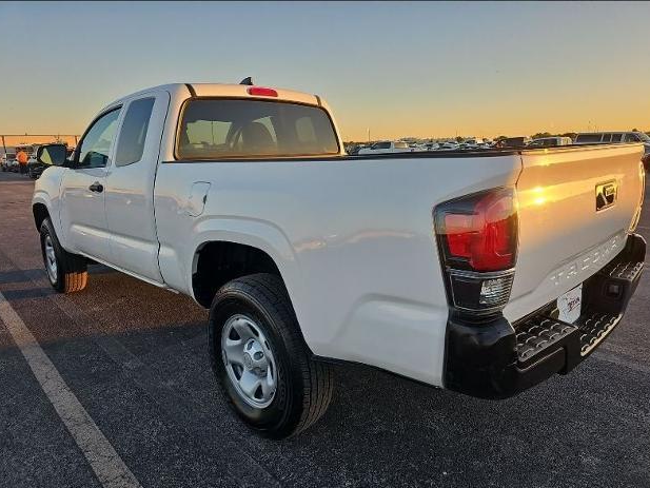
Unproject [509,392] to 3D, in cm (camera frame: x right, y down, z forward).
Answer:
(69, 56, 180)

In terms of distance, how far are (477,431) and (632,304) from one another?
295cm

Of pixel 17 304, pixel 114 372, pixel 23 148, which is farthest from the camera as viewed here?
pixel 23 148

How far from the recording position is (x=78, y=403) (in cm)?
298

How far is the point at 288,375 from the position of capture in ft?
7.63

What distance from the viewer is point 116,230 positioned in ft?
12.5

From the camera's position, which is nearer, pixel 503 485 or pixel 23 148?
pixel 503 485

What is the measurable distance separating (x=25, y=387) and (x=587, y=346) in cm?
340

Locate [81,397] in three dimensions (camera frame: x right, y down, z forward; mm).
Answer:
(-1537, 972, 3040)

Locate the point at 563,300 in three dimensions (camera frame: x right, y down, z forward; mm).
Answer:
(1118, 267, 2248)

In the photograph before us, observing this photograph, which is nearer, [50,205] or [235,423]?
[235,423]

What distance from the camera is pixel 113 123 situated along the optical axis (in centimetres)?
412

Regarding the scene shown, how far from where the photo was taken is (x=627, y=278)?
260 centimetres

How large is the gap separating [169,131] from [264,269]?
1247mm

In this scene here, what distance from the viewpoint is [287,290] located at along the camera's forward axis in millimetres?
2384

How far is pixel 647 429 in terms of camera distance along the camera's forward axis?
257 centimetres

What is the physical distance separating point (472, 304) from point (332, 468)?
1.18 metres

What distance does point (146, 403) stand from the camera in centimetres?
295

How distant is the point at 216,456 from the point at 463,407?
4.68 feet

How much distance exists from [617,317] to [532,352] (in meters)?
1.05

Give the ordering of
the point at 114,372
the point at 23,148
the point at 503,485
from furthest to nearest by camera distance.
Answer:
the point at 23,148 → the point at 114,372 → the point at 503,485

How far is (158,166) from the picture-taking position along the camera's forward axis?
127 inches
